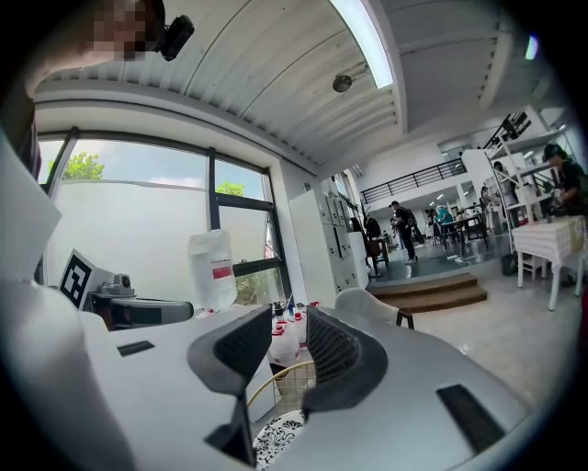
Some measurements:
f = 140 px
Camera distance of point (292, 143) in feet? 6.7
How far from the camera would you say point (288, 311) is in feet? 5.3
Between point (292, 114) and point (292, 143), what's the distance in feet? 1.9
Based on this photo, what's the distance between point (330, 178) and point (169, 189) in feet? 11.8
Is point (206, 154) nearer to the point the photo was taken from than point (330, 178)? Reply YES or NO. YES
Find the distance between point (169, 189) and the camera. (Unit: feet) 3.6
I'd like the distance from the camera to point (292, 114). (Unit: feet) 4.8
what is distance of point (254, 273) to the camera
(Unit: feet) 5.7
